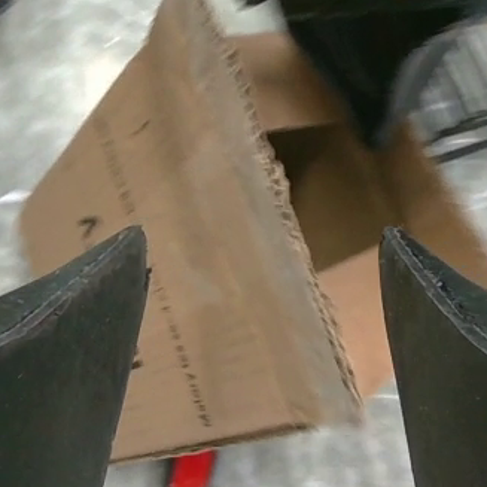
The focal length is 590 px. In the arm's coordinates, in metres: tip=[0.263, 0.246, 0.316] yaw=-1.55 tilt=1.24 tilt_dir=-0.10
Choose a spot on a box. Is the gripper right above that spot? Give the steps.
Box: pixel (219, 146)
Where the gripper would land: (196, 290)
Error right in the picture: about -0.002 m
Error up in the picture: about 0.043 m
Picture right, in the arm's axes = (cos(yaw), sin(yaw)) = (cos(-1.55), sin(-1.55)) = (0.021, -1.000)
Picture up, in the arm's axes = (-sin(yaw), cos(yaw)) = (1.000, 0.021)
Move = error right * picture right + error up * picture up = -0.002 * (0.021, -1.000) + 0.043 * (1.000, 0.021) = (0.043, 0.003) m
New position = tip + move = (0.263, 0.246) + (0.043, 0.003) = (0.306, 0.249) m
Distance to move = sqrt(0.043^2 + 0.003^2) = 0.043 m
Lined up (within 0.02 m)? 0.043 >= 0.02, so no
